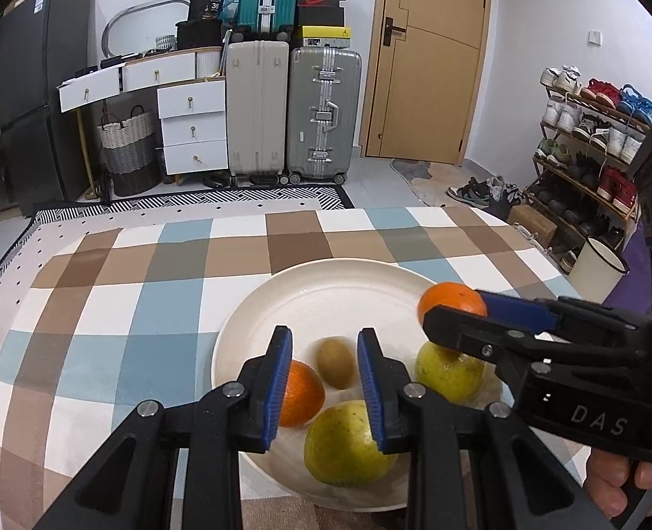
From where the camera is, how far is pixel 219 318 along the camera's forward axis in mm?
262

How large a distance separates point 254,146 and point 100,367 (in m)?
1.53

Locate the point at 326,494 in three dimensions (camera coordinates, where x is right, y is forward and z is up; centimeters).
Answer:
(0.0, 13.8, -14.5)

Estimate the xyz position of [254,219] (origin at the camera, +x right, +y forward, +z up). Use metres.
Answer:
(-0.102, 0.399, 0.065)

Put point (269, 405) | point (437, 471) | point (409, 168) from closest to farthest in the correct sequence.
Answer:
point (437, 471) < point (269, 405) < point (409, 168)

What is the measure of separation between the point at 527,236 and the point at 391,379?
64.33 inches

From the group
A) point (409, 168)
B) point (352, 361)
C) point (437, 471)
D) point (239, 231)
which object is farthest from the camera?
point (409, 168)

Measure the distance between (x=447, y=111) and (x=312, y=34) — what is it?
142.3 cm

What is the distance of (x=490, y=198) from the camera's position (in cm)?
175.6

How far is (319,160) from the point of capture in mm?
1590

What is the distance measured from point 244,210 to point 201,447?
150.3 centimetres

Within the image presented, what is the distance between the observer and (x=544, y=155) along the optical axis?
130.6cm

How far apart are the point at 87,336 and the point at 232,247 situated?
20.9 cm

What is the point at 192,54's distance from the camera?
109.8cm

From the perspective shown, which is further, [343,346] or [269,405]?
[343,346]

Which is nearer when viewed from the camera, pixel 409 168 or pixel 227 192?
pixel 227 192

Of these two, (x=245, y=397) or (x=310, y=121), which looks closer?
(x=245, y=397)

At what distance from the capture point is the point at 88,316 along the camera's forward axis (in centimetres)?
23.4

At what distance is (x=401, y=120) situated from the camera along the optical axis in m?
2.08

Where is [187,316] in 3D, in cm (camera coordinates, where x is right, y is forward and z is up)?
(-13.8, 25.8, -5.1)

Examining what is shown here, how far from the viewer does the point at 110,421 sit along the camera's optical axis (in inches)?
6.25

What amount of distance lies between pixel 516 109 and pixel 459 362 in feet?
8.05

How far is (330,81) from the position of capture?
1.28m
